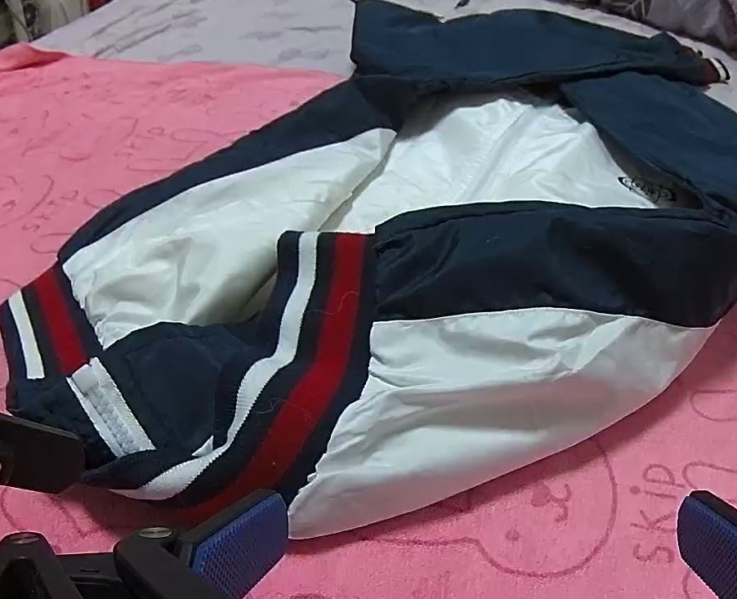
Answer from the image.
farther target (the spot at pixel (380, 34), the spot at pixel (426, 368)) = spot at pixel (380, 34)
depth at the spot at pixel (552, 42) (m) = 0.566
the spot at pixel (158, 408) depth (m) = 0.212
